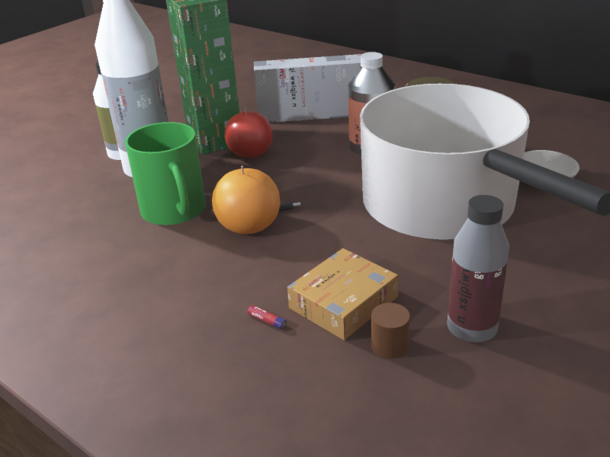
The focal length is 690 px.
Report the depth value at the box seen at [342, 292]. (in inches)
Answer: around 27.2 in
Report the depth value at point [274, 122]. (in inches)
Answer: around 43.5 in
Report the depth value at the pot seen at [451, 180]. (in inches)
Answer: around 30.1 in
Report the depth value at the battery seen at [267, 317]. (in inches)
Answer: around 27.5 in
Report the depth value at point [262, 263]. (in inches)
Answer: around 31.1 in
